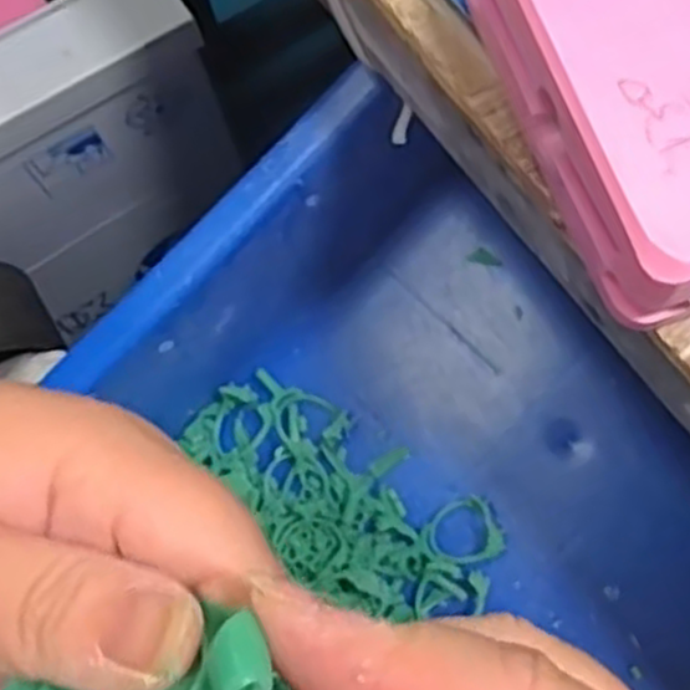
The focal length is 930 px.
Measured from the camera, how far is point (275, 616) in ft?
0.446

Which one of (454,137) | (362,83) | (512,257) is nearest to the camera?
(454,137)

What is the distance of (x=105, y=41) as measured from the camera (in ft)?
1.250

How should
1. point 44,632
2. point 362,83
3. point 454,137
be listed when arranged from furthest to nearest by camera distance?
point 362,83, point 454,137, point 44,632

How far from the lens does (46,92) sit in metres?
0.378

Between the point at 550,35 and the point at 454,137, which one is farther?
the point at 454,137

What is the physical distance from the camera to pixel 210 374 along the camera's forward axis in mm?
323

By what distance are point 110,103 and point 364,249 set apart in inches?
5.65

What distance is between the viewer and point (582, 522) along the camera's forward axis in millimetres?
309

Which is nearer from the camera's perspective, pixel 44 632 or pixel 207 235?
pixel 44 632

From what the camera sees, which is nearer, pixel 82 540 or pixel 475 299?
pixel 82 540

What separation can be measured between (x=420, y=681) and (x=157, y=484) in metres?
0.059

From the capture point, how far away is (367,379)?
0.339 metres

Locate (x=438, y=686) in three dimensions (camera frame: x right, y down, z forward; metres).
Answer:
(0.013, 0.046, 0.127)

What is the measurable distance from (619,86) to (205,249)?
0.148 metres

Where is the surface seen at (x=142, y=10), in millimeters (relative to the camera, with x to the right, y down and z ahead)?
(-79, -133, 379)

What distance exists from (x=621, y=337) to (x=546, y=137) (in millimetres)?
62

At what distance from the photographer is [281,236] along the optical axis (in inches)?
11.41

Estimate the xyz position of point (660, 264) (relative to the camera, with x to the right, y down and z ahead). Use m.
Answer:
(0.053, -0.013, 0.149)

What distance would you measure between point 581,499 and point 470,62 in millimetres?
169

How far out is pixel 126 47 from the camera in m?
0.380

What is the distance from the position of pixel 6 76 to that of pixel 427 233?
0.584 ft

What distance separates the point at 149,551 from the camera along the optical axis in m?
0.156
